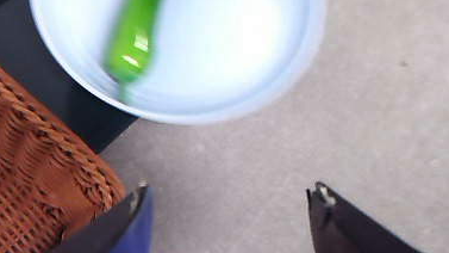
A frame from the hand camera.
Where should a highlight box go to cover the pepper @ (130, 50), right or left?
left

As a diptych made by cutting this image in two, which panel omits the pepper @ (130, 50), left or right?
right

